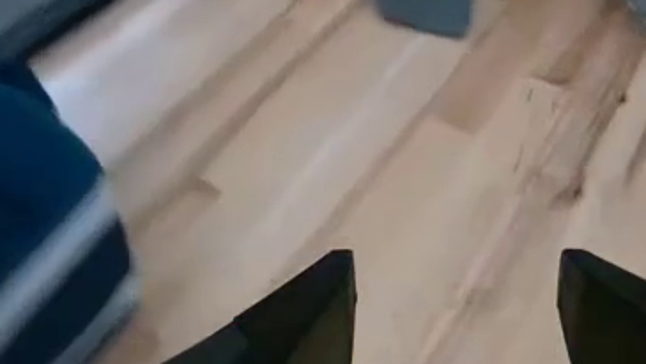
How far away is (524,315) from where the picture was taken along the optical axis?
34.1 centimetres

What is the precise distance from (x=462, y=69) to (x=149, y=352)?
12.42 inches

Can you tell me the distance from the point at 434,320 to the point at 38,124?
0.778 ft

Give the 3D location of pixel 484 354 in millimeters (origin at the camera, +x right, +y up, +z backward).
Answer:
(96, -102, -330)

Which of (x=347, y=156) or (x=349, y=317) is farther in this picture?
(x=347, y=156)

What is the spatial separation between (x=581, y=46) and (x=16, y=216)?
45.2 centimetres

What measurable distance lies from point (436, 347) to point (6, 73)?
11.69 inches

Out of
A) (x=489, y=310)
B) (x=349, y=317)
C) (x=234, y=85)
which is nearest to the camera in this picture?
(x=349, y=317)

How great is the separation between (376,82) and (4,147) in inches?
10.33

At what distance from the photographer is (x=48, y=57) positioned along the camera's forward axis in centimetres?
51.7

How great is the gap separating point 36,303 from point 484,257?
25.1 cm

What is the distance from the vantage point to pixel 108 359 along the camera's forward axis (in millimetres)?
351

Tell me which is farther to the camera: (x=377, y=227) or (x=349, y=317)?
(x=377, y=227)

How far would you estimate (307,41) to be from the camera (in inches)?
19.77

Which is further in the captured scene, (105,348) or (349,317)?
(105,348)

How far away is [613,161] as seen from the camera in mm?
402

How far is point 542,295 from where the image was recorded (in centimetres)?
34.7

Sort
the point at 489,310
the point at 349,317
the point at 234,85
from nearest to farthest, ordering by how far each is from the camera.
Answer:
the point at 349,317
the point at 489,310
the point at 234,85

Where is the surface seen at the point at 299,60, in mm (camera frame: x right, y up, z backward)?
(-18, 102, -489)

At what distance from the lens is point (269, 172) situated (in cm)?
42.3

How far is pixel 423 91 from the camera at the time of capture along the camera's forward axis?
457mm

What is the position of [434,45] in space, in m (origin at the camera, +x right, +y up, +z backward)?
(0.098, 0.119, -0.489)

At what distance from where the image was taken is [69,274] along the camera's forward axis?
276 mm
